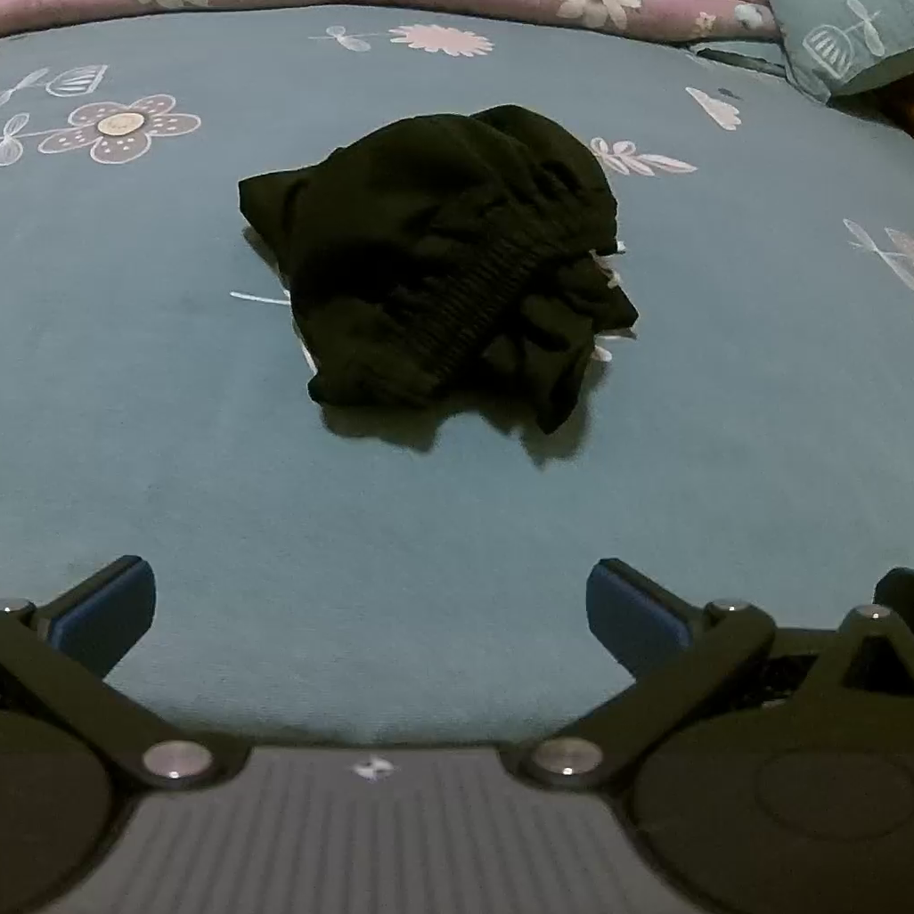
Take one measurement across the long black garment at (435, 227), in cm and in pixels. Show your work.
True size ≈ 17.2 cm
Edge pixels: (396, 122), (497, 392)
Size in the image = √((497 - 396)² + (392 - 122)²) = 288 px
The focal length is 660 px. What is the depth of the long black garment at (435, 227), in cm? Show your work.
Depth = focal length × true size / size in the image = 660 × 17.2 / 288 = 39.4 cm
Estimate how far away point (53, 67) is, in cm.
78.2
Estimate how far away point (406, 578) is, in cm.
32.3
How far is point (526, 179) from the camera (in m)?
0.378
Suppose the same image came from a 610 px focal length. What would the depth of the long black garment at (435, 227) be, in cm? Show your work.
Depth = focal length × true size / size in the image = 610 × 17.2 / 288 = 36.4 cm
